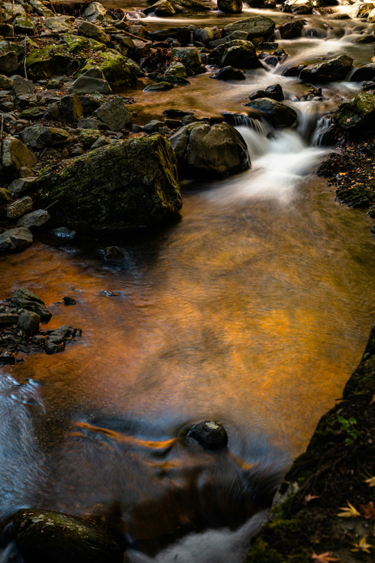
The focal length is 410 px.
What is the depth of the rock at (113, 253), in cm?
668.4
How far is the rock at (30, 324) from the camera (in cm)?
487.1
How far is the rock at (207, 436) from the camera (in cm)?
368.9
